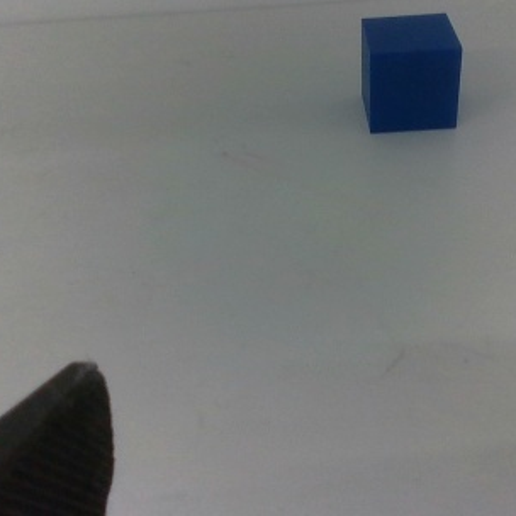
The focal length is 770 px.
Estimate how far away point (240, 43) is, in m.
0.57
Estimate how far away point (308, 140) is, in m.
0.45
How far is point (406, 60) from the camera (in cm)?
42.2
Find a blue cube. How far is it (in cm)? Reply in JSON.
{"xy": [409, 41], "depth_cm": 43.0}
